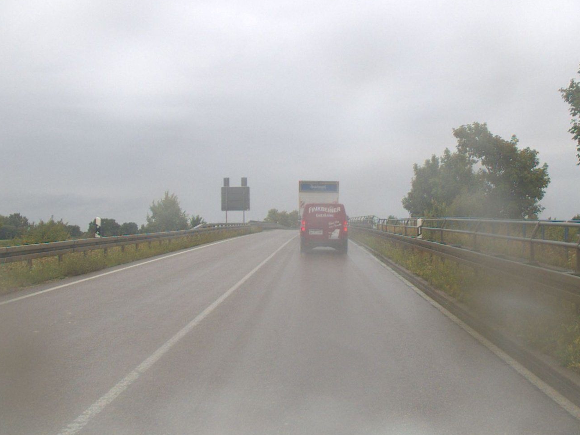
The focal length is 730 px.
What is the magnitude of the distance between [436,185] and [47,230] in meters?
30.8

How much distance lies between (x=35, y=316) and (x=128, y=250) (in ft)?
48.6

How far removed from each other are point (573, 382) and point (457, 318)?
405 cm

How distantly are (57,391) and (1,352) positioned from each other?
2.06 metres

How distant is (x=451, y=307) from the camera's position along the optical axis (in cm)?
1235

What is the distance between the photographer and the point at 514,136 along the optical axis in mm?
36501

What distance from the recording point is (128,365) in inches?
285

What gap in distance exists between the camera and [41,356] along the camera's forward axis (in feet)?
25.3

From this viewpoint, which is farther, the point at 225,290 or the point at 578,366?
the point at 225,290

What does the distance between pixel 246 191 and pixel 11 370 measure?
2759 inches

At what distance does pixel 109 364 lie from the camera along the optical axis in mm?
7410

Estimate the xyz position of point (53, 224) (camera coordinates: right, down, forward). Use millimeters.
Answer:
(-8577, 243, 26867)

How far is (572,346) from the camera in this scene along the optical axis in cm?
729

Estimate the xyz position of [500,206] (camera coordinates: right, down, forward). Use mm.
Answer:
(11041, -545, 37581)

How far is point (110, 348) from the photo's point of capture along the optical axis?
27.0 ft

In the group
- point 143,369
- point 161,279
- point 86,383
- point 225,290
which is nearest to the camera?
point 86,383

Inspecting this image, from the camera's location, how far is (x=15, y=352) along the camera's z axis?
8123mm

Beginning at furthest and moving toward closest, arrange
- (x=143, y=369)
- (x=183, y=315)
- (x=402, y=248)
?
(x=402, y=248) > (x=183, y=315) > (x=143, y=369)

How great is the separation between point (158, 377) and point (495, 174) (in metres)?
32.6

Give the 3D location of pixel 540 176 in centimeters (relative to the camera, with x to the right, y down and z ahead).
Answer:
(1257, -196, 3581)

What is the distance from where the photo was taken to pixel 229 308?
38.0 feet

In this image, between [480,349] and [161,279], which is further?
[161,279]

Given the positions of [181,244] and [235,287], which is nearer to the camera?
[235,287]
